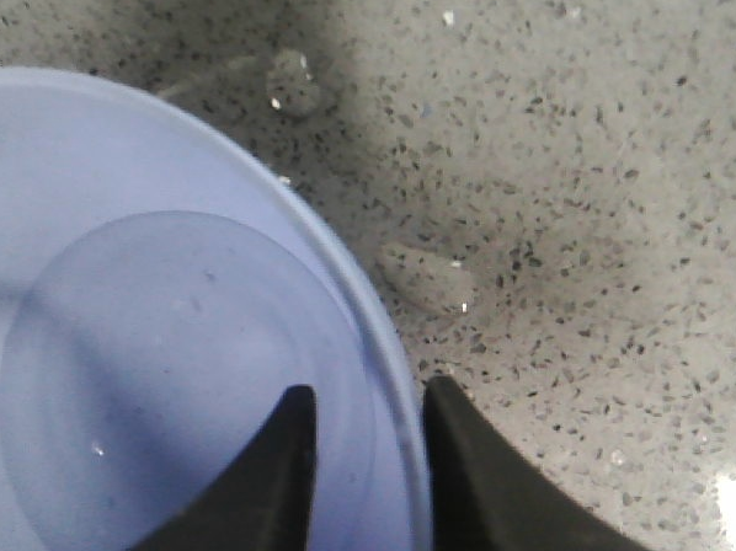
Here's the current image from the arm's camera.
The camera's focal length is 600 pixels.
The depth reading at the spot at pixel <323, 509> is fifteen centimetres.
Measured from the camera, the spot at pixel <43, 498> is seventeen centimetres away.
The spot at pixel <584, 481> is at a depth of fifteen centimetres.
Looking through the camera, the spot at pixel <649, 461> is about fifteen centimetres away.
